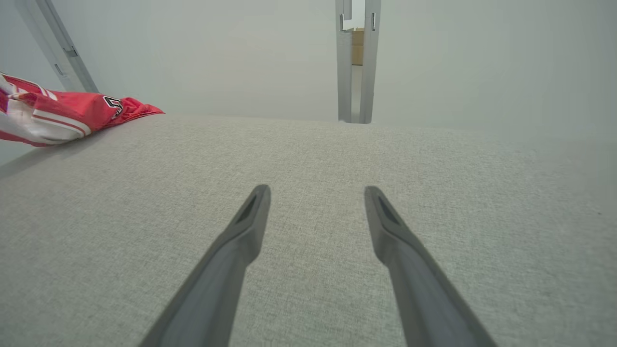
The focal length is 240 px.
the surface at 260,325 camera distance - 14.6 centimetres.
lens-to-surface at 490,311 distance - 13.9 centimetres.
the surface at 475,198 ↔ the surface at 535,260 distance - 6.5 centimetres.
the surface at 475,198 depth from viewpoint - 21.4 centimetres.
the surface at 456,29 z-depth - 49.3 centimetres.
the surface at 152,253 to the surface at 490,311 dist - 24.6 centimetres.
